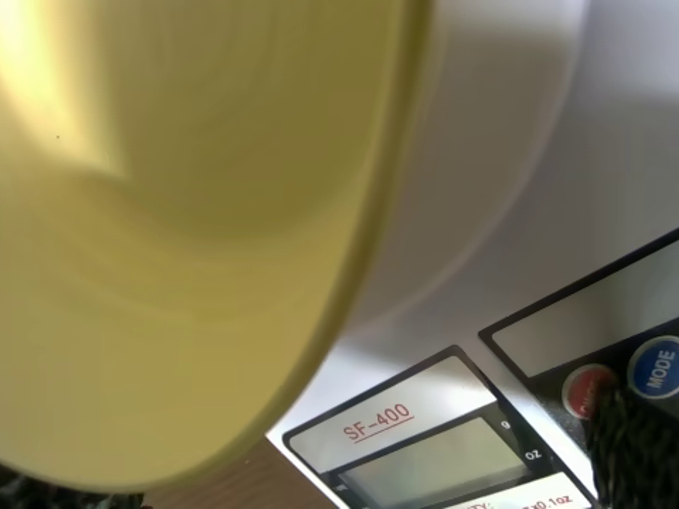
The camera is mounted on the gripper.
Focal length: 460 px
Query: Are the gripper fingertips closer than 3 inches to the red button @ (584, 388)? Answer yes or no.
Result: Yes
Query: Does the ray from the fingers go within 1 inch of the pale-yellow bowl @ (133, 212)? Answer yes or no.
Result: No
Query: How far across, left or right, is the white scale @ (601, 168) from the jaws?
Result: 1.5 inches right
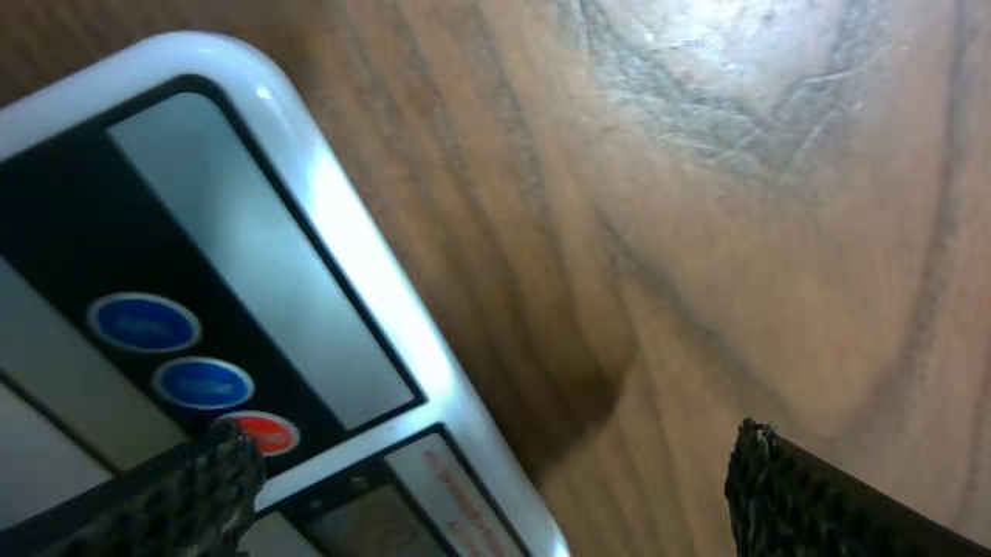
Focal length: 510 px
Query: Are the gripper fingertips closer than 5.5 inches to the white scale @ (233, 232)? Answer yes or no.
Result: Yes
